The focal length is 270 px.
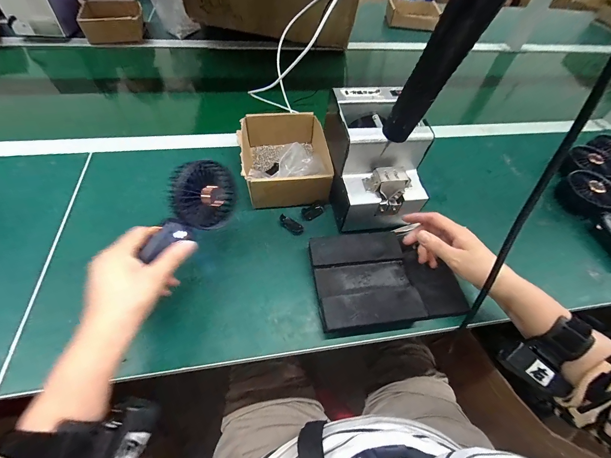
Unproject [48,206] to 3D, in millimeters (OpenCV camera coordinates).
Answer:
(-439, -39, 465)

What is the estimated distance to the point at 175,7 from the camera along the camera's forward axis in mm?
799

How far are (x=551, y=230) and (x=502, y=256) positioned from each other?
349 millimetres

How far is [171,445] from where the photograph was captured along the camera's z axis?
3.062 feet

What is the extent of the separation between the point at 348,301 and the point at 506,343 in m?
0.454

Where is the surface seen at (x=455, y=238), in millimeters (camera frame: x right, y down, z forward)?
(207, 13, 375)

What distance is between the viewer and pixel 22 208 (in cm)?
46.3

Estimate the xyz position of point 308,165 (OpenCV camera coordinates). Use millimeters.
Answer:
(4, -106, 451)

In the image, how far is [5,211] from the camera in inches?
18.04

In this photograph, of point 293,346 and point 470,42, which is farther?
point 293,346

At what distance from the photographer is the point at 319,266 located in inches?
15.88

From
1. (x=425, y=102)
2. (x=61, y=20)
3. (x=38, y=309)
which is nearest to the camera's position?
(x=425, y=102)

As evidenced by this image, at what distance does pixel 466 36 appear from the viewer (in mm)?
237

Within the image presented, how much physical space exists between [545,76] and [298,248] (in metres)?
1.087

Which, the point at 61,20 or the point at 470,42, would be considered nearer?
the point at 470,42

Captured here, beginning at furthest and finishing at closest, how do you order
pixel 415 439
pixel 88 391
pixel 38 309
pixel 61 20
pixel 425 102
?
pixel 61 20 > pixel 38 309 > pixel 415 439 > pixel 425 102 > pixel 88 391

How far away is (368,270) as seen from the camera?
1.336 feet

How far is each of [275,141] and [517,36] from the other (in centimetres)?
102.3

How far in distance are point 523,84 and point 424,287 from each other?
1.075 meters

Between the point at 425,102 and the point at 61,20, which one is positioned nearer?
the point at 425,102

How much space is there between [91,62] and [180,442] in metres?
1.292

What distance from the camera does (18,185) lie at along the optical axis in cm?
48.4

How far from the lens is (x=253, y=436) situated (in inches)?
17.92
